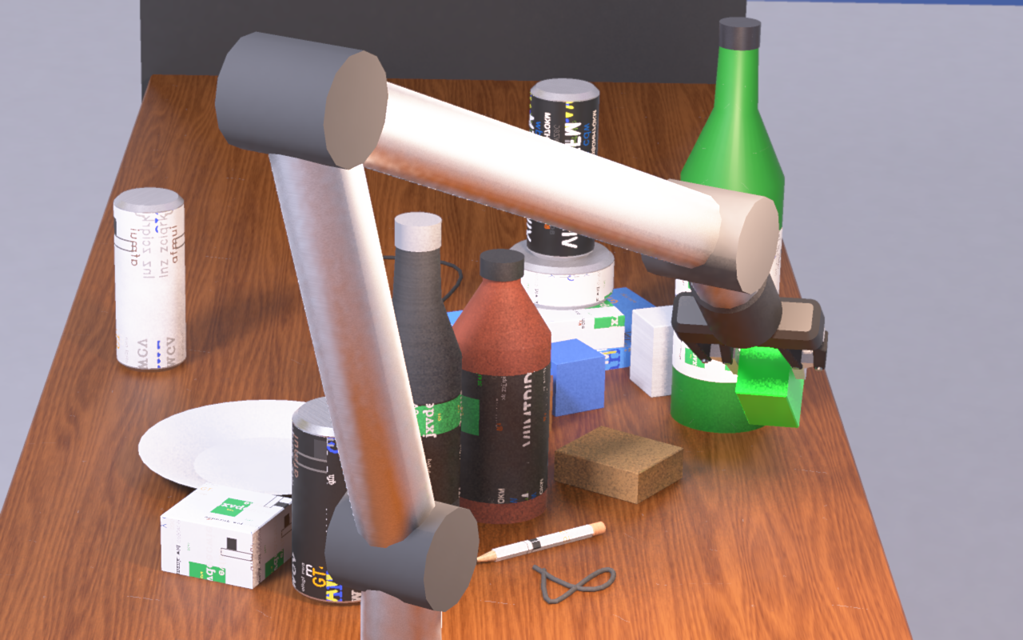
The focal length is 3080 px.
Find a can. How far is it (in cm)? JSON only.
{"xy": [149, 279], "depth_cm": 232.7}
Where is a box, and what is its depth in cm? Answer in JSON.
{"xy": [618, 464], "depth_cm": 214.2}
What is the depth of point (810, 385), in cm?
236.3
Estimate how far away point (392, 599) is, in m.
1.656
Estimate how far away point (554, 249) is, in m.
2.379
